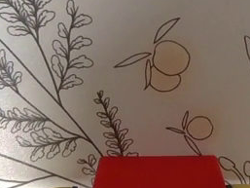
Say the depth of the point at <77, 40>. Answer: The point at <77, 40> lies at roughly 94 millimetres from the camera.
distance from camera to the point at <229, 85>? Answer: The scene depth at the point at <229, 85> is 95 millimetres.
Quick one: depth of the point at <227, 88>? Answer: The distance from the camera to the point at <227, 88> is 96 millimetres.
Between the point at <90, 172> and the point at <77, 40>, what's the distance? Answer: From the point at <90, 172> to the point at <77, 40> it is 37 millimetres.
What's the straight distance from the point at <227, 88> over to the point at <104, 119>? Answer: Measured in 3D, the distance from the point at <227, 88> to the point at <104, 119> is 33 millimetres.
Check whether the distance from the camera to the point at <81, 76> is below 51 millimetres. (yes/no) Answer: no
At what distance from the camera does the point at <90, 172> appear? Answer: From the lens, the point at <90, 172> is about 107 millimetres away.
